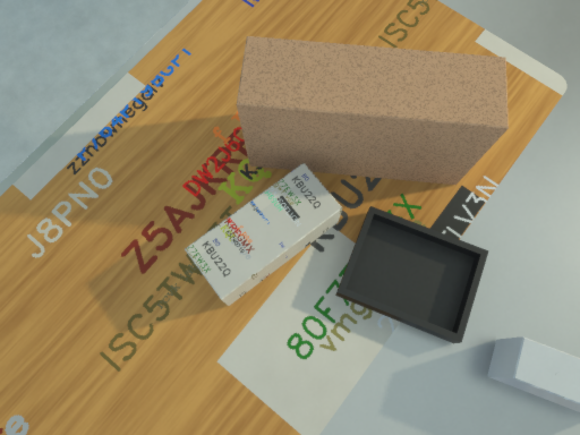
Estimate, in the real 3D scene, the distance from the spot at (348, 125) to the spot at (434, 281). about 12.9 centimeters
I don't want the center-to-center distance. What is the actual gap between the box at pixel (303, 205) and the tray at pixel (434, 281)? about 1.7 centimeters
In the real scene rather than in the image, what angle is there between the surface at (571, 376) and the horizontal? about 0 deg
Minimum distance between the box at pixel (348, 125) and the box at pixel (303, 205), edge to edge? about 0.8 centimeters
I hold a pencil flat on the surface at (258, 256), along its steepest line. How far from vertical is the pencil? about 90 deg
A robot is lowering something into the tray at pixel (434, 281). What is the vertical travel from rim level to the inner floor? about 1.2 centimeters
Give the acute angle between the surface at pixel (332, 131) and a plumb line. about 0 deg
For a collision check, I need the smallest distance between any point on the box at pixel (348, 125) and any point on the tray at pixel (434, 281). about 2.8 centimeters
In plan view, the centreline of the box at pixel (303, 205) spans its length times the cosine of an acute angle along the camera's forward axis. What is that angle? about 53 deg
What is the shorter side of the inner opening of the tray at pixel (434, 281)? about 5.7 centimeters
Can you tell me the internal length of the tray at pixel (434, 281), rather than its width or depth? about 7.7 centimeters
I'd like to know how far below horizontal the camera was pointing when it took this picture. about 73 deg
